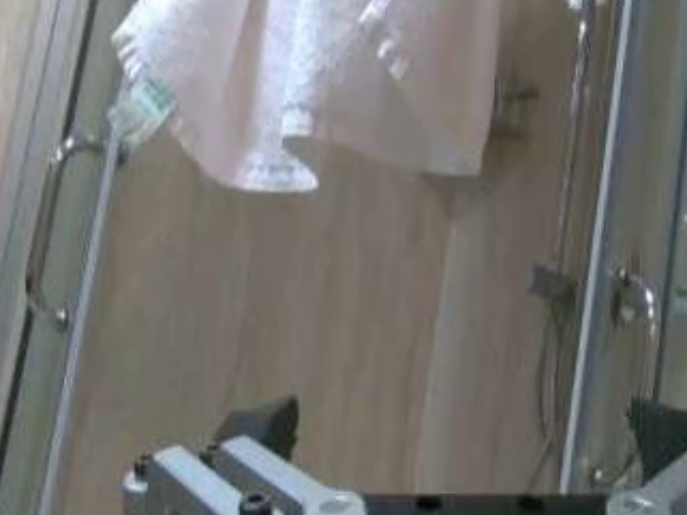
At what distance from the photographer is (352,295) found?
144.1 cm

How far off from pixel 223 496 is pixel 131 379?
1165mm

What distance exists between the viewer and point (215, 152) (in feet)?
1.917

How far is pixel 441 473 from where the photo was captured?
1442 millimetres

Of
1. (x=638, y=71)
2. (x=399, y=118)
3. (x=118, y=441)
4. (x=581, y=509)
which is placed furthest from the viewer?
(x=118, y=441)

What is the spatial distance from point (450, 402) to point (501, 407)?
15.9cm

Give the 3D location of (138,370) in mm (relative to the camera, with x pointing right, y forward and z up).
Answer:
(-345, 1258, -143)

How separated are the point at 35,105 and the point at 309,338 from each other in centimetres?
57.5

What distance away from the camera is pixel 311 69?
0.492m

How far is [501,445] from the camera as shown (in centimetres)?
130.3

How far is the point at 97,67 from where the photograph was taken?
78.9 centimetres

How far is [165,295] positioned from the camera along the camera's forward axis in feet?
4.174

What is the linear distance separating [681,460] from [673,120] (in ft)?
1.779

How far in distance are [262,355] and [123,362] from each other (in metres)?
0.248

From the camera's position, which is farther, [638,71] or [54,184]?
[54,184]

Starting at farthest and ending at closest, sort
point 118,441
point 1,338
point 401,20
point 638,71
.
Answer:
point 118,441 > point 1,338 > point 638,71 > point 401,20

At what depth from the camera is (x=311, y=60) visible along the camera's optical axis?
49.2cm

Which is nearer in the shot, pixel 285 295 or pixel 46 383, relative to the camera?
pixel 46 383

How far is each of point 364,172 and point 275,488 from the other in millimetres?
1301

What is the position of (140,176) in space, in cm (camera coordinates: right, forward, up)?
(-34.0, 123.1, 10.6)

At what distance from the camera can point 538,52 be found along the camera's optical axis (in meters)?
1.340

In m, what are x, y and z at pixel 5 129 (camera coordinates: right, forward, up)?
(-0.514, 1.131, 0.151)
